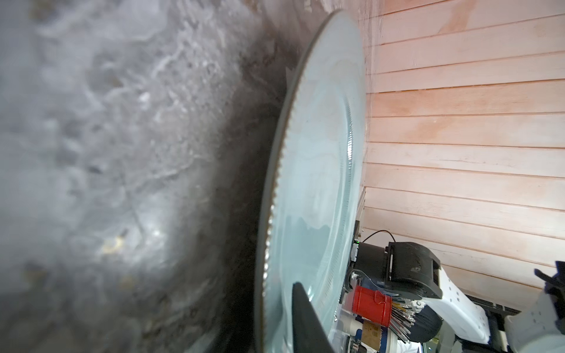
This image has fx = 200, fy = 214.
| the spot at column 222, row 87 depth (cm) | 6.3 |
| the spot at column 492, row 30 depth (cm) | 46.3 |
| distance from the spot at column 385, row 168 to the spot at column 211, row 229 (cm) | 69.1 |
| viewer distance to the spot at column 385, row 168 (cm) | 64.3 |
| depth of the spot at column 214, row 43 (cm) | 5.8 |
| foreground pick, the spot at column 211, row 229 vs the spot at column 489, row 156 | spot at column 211, row 229 |
